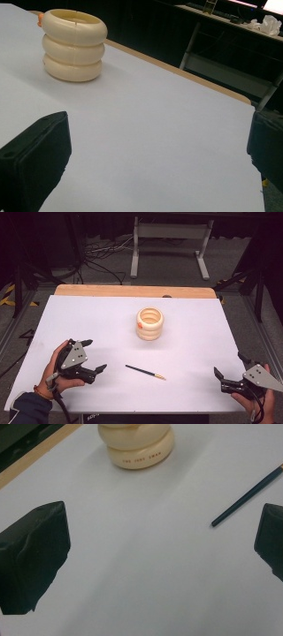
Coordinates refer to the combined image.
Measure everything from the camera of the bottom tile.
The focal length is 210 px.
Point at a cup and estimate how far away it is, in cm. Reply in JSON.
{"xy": [136, 434], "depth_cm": 25.6}
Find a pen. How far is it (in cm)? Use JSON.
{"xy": [255, 491], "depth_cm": 23.0}
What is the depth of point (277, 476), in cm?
23.9
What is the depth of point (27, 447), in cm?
199.2
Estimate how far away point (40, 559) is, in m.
0.07
